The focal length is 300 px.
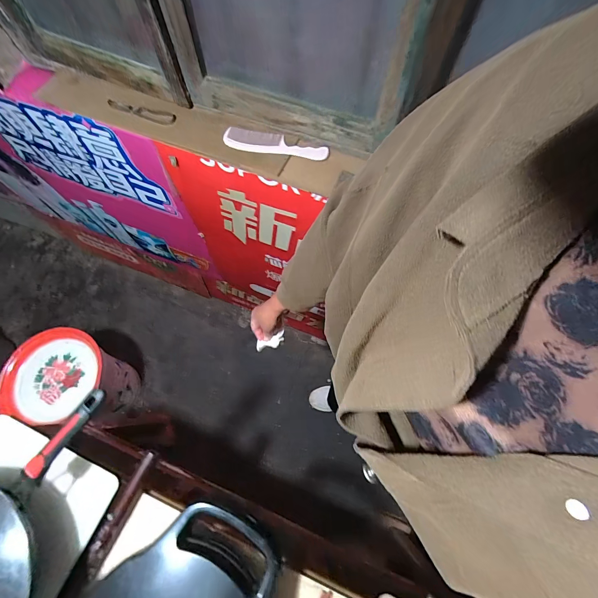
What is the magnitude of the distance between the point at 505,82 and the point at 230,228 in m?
0.72

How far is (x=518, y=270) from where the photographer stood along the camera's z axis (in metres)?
0.16

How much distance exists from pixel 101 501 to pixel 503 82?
0.75 m

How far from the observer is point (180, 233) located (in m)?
0.96

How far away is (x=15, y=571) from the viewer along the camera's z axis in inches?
16.17

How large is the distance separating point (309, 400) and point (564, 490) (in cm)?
118.8

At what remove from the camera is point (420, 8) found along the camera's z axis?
348mm

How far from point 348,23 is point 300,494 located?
1396 mm

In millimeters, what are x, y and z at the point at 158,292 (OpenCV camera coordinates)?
(-717, -33, 1510)

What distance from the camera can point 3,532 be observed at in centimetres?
42.4

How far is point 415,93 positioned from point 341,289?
310 mm

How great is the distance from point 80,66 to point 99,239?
90.6cm

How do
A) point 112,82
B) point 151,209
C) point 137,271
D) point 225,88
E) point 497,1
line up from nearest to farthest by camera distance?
point 497,1, point 225,88, point 112,82, point 151,209, point 137,271

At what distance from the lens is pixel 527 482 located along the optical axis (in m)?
0.18

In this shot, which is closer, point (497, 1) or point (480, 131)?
point (480, 131)

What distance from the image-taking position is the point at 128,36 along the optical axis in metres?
0.60

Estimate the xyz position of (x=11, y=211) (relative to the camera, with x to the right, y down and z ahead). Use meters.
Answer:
(-1.607, -0.492, 1.661)

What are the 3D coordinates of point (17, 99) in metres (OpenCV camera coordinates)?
(-0.652, -0.462, 0.688)

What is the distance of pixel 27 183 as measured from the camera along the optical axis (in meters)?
1.10

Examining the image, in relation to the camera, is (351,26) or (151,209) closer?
(351,26)

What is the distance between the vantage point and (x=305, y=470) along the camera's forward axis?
3.934 feet

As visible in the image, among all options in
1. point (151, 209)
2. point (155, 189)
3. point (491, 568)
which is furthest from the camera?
point (151, 209)

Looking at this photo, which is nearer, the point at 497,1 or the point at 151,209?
the point at 497,1
